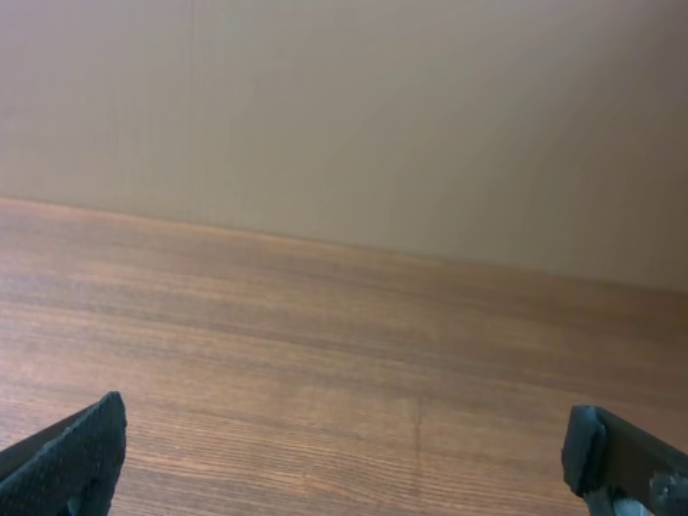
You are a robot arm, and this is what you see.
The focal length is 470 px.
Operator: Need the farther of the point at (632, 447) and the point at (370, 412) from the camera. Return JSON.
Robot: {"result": "point at (370, 412)"}
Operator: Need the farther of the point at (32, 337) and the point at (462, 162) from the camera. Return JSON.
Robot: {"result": "point at (462, 162)"}
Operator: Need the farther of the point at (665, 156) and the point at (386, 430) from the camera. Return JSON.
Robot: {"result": "point at (665, 156)"}
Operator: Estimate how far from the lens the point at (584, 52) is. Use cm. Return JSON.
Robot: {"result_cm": 52.4}
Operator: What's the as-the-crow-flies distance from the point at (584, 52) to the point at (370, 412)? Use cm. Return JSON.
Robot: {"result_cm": 46.8}
